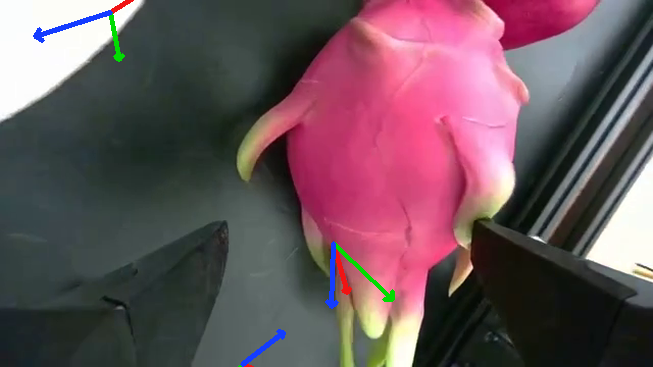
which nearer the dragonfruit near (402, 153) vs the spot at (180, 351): The spot at (180, 351).
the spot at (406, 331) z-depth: 0.115 m.
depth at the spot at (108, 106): 0.132 m.
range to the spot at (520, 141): 0.218 m.
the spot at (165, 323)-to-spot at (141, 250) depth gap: 0.073 m.
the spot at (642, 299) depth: 0.059 m.
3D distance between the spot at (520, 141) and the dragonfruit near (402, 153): 0.161 m.
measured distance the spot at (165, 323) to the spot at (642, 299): 0.092 m.
